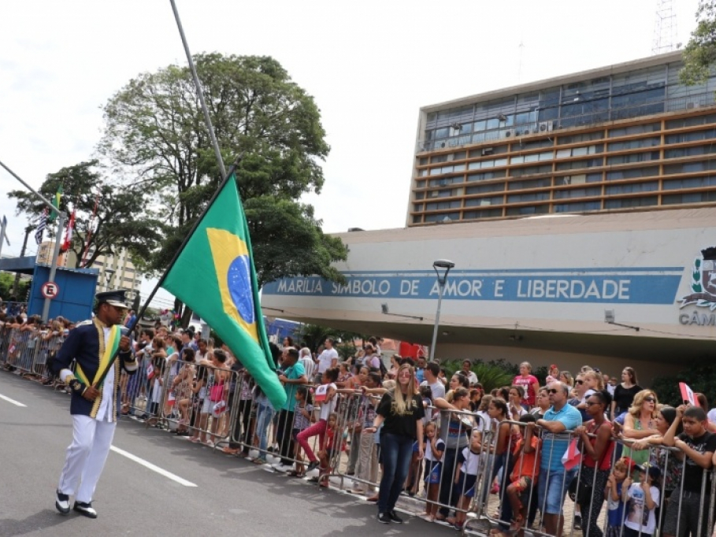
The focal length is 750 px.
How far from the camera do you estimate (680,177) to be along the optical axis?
4996 cm

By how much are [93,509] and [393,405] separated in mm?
3021

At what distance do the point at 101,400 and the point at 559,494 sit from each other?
13.9 ft

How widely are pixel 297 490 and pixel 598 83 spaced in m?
53.2

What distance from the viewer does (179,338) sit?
16268 millimetres

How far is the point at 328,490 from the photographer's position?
9.01 m

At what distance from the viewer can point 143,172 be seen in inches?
1445

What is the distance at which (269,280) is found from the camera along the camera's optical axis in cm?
2969

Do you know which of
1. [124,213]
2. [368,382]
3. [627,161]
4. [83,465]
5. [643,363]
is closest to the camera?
[83,465]

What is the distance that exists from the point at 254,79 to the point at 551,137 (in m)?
30.5

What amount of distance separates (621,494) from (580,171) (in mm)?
52289

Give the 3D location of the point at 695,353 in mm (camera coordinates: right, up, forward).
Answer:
(10896, -2737, 24276)

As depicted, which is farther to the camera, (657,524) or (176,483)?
(176,483)

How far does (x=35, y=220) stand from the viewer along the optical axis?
1819 inches

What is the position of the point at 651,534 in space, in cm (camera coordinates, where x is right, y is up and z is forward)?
(253, -229, 648)

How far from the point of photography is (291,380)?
33.4ft

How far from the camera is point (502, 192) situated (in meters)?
61.1

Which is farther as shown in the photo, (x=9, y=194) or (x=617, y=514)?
(x=9, y=194)

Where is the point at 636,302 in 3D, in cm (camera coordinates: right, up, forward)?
(866, -106, 2332)

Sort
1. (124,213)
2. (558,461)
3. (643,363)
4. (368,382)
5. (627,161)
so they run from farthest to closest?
(627,161) → (124,213) → (643,363) → (368,382) → (558,461)

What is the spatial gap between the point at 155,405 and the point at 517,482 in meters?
7.92

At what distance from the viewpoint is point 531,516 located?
24.4 feet

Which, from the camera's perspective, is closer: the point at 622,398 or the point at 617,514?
the point at 617,514
